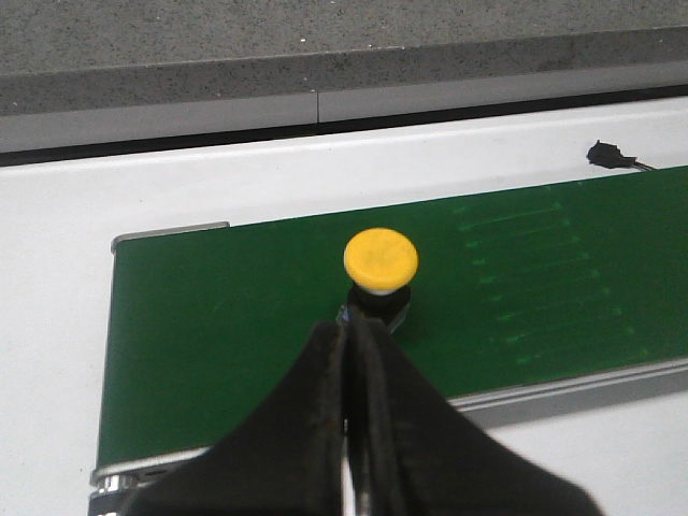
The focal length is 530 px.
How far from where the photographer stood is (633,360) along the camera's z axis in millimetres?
316

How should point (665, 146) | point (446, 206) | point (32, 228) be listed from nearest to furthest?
1. point (446, 206)
2. point (32, 228)
3. point (665, 146)

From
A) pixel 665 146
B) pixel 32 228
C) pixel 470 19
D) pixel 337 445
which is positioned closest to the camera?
pixel 337 445

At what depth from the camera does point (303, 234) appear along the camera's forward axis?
367 mm

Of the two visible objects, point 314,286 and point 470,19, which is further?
point 470,19

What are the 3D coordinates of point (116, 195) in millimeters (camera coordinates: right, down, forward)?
(-203, -35, 472)

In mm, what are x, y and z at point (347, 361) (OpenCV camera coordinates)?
(1, 27, 111)

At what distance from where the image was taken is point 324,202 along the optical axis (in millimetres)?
473

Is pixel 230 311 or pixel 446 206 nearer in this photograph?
pixel 230 311

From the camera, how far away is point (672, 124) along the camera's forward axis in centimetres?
54.6

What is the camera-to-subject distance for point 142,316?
0.327 meters

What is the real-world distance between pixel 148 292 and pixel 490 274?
0.729 feet

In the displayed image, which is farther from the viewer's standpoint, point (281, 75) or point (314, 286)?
point (281, 75)

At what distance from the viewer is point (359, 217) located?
14.81 inches

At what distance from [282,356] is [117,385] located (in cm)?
9.3

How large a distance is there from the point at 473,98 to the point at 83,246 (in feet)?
1.268

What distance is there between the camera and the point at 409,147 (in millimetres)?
519

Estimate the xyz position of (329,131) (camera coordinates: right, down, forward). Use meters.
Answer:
(-0.016, -0.105, 0.542)

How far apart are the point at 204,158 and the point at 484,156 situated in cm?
26.9

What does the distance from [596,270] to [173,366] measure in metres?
0.276

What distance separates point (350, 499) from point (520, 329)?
159 millimetres

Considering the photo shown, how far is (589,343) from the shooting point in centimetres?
32.2

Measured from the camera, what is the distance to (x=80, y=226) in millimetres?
450
